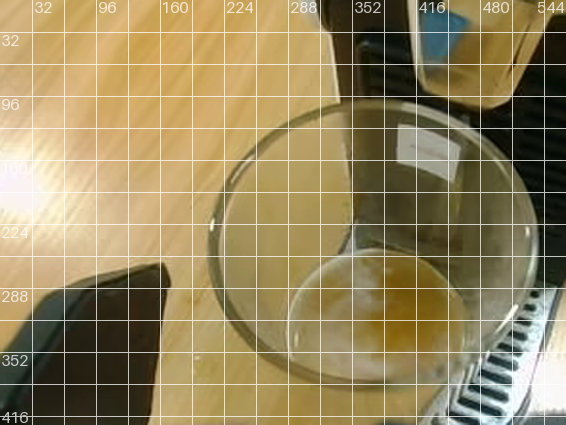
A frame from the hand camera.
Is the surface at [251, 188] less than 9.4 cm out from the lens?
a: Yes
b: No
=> b
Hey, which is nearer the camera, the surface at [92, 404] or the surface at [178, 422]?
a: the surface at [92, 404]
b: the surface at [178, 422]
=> a
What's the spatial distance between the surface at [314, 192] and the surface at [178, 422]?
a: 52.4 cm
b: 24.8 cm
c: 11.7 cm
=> c
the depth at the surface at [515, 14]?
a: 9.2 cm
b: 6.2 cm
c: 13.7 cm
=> a
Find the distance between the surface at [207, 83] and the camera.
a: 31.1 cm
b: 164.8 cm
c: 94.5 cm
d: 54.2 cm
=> a
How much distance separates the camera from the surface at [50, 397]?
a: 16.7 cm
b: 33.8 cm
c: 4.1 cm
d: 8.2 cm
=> d
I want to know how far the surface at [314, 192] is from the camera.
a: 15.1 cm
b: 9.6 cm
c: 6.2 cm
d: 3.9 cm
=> a
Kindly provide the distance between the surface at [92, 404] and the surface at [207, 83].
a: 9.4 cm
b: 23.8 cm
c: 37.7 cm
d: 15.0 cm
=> b
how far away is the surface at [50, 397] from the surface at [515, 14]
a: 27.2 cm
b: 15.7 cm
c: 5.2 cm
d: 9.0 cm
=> d
